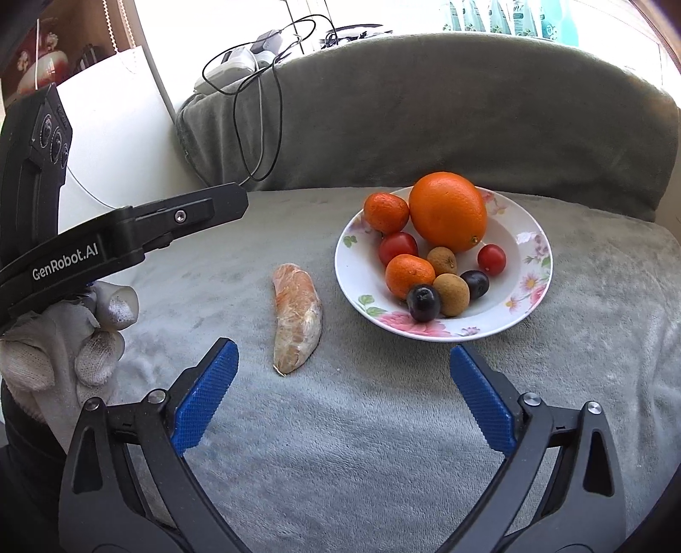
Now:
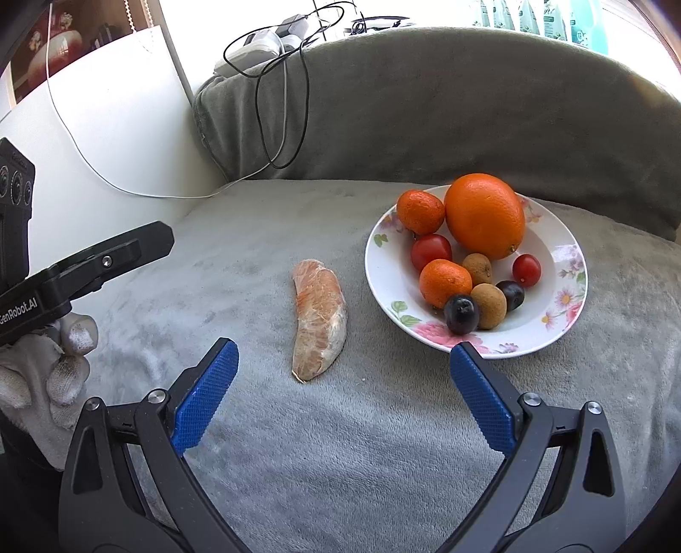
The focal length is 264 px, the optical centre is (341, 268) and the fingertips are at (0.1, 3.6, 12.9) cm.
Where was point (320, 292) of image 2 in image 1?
[295, 291]
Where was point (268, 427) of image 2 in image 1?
[253, 418]
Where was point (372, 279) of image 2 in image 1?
[340, 277]
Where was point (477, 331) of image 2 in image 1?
[442, 318]
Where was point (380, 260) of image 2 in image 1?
[349, 259]
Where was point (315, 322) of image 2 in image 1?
[291, 319]
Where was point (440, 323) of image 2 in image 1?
[404, 312]
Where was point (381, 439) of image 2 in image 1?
[356, 423]
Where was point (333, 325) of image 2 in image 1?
[307, 320]
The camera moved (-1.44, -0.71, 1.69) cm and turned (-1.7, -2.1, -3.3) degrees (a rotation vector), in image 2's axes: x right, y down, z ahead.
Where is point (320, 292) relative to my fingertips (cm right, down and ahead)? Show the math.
In image 1: (295, 291)
Lens distortion: small
Without the rotation = (295, 291) rotated by (1.7, 2.1, 3.3) degrees = (304, 281)
Disparity in x = 304 - 320 = -16 px
Pixels from centre = 304 - 341 = -37 px
Depth = (focal length * move right - pixels from centre * move ahead) / disparity = (264 * (-1.44) - (-37) * 1.69) / (-16) = (-380.16 - (-62.53)) / (-16) = -317.63 / (-16) = 19.9 cm
Right of the camera = (x - centre x) * depth / focal length = (320 - 341) * 19.9 / 264 = -1.6 cm
Down from the camera = (y - centre y) * depth / focal length = (292 - 268) * 19.9 / 264 = 1.8 cm
From the fingertips = (right, down, depth) - fingertips = (-1.6, 1.8, 19.9) - (0.1, 3.6, 12.9) = (-1.7, -1.8, 7.0) cm
Would the fingertips close on that exact spot? no
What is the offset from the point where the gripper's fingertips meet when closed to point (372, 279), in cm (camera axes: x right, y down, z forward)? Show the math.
In image 1: (340, 277)
Lens distortion: small
Without the rotation = (340, 277) rotated by (1.7, 2.1, 3.3) degrees = (349, 269)
Disparity in x = 349 - 372 = -23 px
Pixels from centre = 349 - 341 = 8 px
Depth = (focal length * move right - pixels from centre * move ahead) / disparity = (264 * (-1.44) - 8 * 1.69) / (-23) = (-380.16 - 13.52) / (-23) = -393.68 / (-23) = 17.1 cm
Right of the camera = (x - centre x) * depth / focal length = (372 - 341) * 17.1 / 264 = 2.0 cm
Down from the camera = (y - centre y) * depth / focal length = (279 - 268) * 17.1 / 264 = 0.7 cm
From the fingertips = (right, down, depth) - fingertips = (2.0, 0.7, 17.1) - (0.1, 3.6, 12.9) = (1.9, -2.9, 4.2) cm
Would the fingertips close on that exact spot? no
